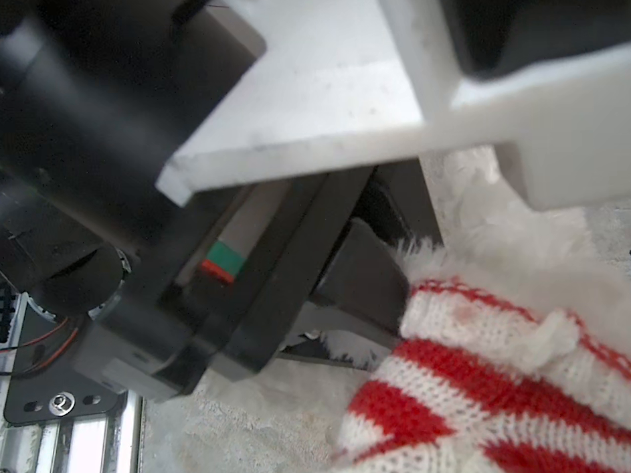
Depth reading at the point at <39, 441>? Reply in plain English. Close to 34.4 centimeters.
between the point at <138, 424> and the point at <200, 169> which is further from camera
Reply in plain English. That would be the point at <138, 424>.
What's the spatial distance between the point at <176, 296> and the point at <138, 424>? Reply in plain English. Somewhere around 31.7 centimeters.
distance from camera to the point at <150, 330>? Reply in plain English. It's roughly 7.8 centimeters from the lens.
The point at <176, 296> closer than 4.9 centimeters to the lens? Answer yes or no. no
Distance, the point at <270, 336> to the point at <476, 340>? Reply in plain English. About 3.9 centimeters apart.
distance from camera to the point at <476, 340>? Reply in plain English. 8.2 centimeters or so.
